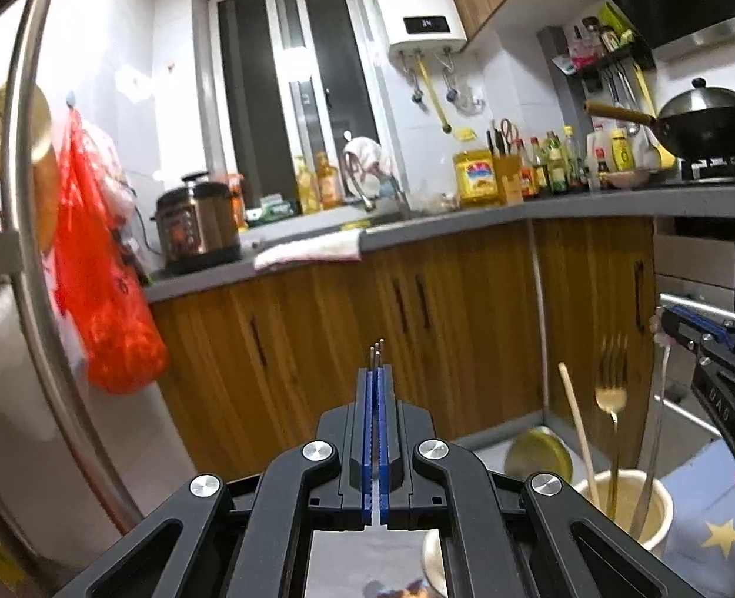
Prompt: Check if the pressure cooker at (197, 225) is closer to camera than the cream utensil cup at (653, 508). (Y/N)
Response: N

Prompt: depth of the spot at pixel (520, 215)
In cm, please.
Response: roughly 94.2 cm

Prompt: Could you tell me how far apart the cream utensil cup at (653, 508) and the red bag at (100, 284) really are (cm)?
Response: roughly 88.9 cm

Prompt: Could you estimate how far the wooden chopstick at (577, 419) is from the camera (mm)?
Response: roughly 205 mm

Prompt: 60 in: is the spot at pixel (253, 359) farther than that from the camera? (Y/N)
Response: N

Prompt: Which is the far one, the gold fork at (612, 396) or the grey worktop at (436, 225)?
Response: the grey worktop

